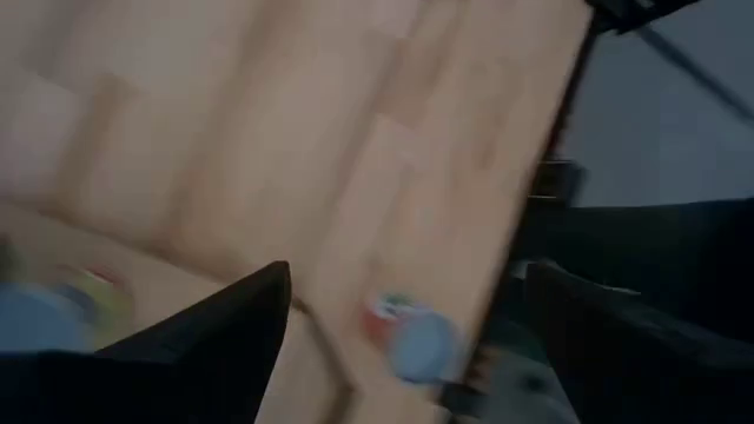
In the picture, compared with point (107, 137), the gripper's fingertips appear lower.
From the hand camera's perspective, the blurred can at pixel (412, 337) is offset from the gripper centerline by 15 centimetres down.
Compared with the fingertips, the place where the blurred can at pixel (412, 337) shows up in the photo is lower.
